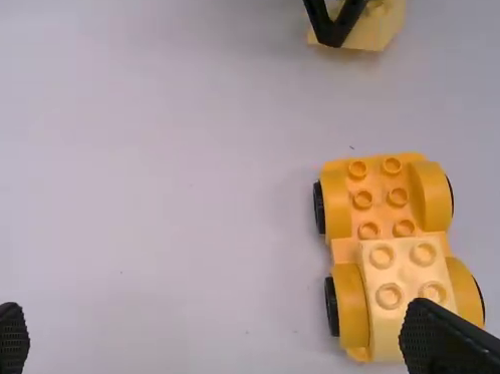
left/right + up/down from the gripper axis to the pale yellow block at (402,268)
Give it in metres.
0.077 m right; 0.030 m down
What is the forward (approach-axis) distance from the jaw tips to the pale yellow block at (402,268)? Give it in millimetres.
around 58 mm
